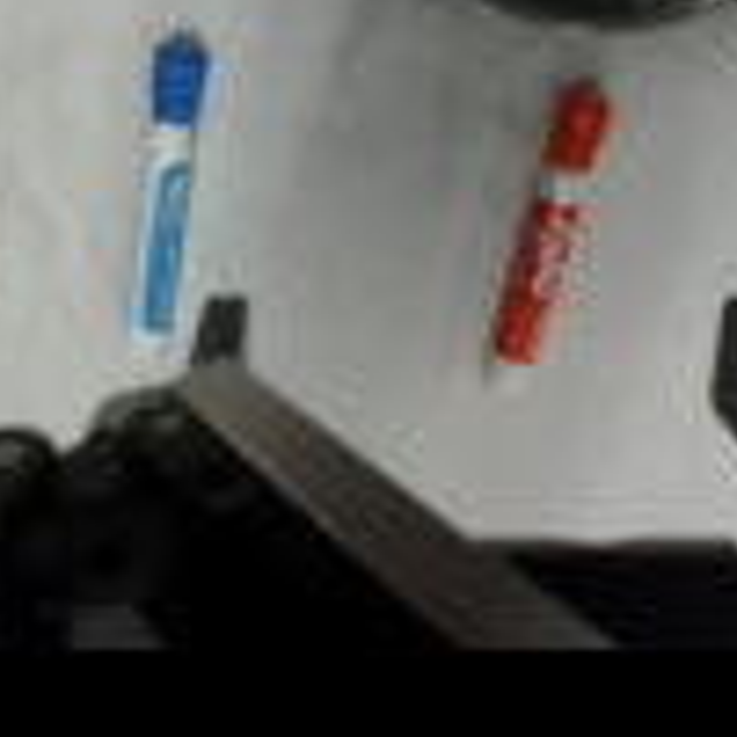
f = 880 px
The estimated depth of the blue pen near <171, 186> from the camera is 30 cm.
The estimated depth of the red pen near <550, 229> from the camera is 31 cm.
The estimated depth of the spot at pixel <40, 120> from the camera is 30 cm.
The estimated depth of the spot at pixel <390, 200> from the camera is 32 cm.
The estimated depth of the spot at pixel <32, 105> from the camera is 30 cm.
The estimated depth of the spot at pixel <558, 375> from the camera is 37 cm.
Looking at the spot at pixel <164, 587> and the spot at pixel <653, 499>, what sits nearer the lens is the spot at pixel <164, 587>.
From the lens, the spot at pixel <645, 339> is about 36 cm away.
